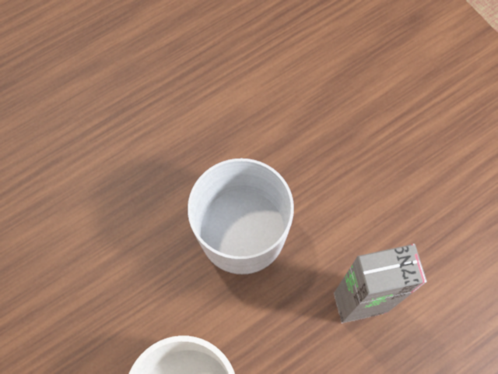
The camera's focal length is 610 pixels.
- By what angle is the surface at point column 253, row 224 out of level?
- ~0 degrees.
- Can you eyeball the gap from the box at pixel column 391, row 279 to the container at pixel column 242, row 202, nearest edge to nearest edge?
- ~1.8 inches.
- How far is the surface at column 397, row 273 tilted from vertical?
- ~90 degrees.
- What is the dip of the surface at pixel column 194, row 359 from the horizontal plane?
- ~0 degrees.
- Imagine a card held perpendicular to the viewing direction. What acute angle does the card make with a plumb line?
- ~70 degrees.
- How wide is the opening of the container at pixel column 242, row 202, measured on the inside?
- ~2.6 inches.
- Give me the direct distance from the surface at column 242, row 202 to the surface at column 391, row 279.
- ~6.2 inches.
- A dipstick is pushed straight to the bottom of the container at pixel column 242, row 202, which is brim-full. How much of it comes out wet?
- ~2.1 inches.
